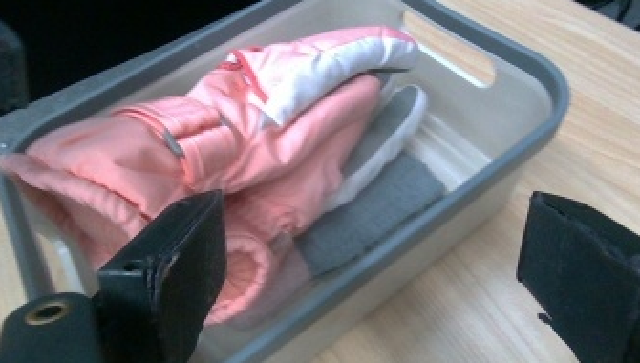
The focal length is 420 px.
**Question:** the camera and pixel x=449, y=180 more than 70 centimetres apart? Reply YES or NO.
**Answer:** NO

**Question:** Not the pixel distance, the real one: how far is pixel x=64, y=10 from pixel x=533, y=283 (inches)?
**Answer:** 53.9 inches

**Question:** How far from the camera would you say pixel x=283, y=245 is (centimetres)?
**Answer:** 20.7 centimetres

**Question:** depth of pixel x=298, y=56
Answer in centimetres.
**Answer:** 19.8 centimetres

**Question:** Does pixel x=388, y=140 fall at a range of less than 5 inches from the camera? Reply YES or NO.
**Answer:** NO

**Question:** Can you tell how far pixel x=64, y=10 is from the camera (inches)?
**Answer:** 44.9 inches

